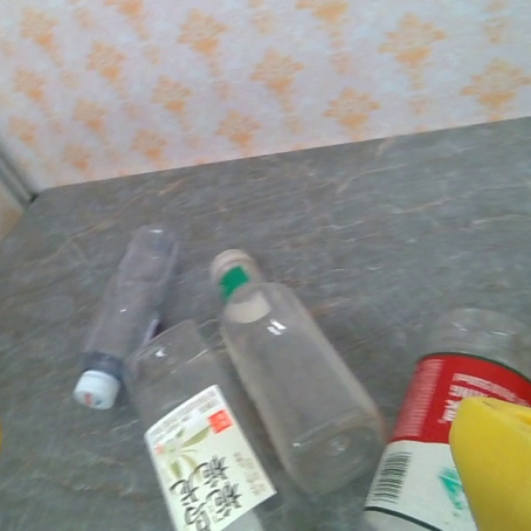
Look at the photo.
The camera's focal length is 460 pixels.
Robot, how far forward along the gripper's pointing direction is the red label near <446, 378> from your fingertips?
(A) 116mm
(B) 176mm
A
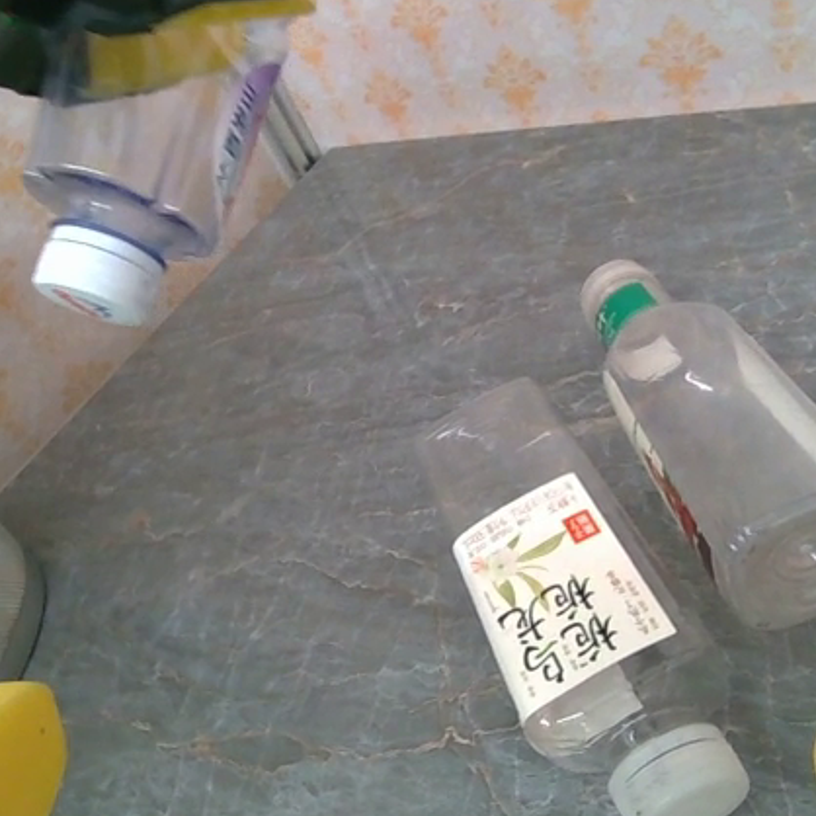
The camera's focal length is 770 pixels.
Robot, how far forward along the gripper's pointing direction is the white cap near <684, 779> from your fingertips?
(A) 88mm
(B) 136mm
A
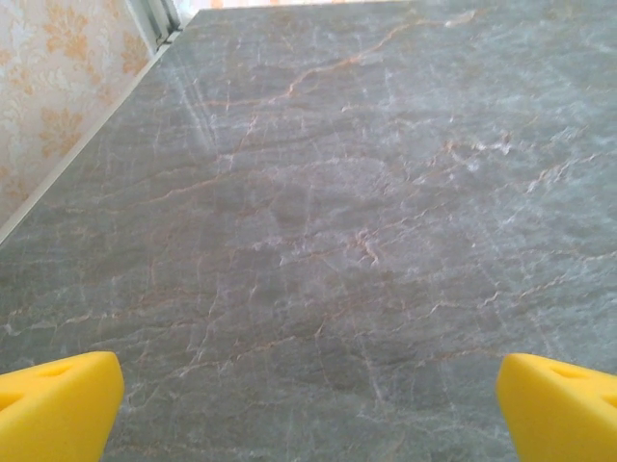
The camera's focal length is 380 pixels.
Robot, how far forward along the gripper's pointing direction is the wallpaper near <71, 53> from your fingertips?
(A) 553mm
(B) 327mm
B
